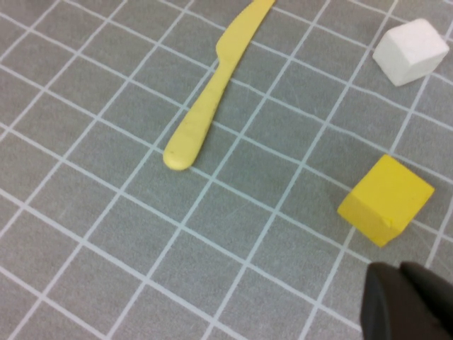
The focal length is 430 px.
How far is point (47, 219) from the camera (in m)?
0.27
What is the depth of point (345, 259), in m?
0.26
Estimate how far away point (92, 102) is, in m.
0.30
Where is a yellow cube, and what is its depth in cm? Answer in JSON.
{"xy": [389, 196], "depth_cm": 24.0}
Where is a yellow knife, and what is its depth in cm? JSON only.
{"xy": [182, 148], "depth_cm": 28.1}
